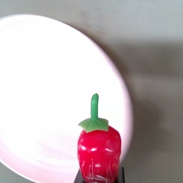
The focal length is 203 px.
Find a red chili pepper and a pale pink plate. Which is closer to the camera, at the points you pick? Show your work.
Red chili pepper: pixel (98, 149), depth ≈ 12.3 cm
Pale pink plate: pixel (34, 95), depth ≈ 24.3 cm
Comparison: 12.3 < 24.3
Closer to the camera: red chili pepper
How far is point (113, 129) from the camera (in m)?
0.13
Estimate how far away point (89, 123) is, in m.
0.13
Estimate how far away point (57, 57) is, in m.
0.22
